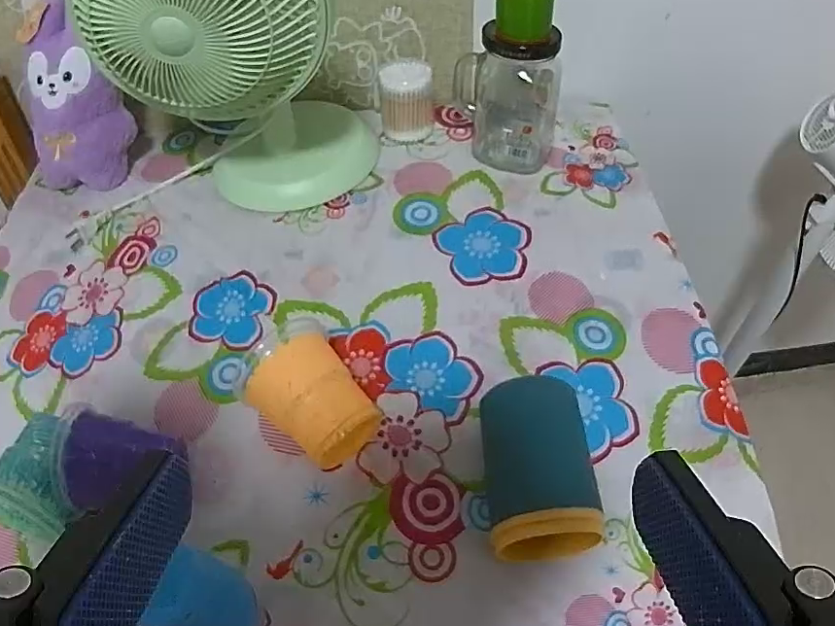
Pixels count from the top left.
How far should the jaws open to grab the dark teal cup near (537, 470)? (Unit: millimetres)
About 64 mm.

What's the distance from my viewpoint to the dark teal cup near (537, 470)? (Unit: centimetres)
About 32.4 cm.

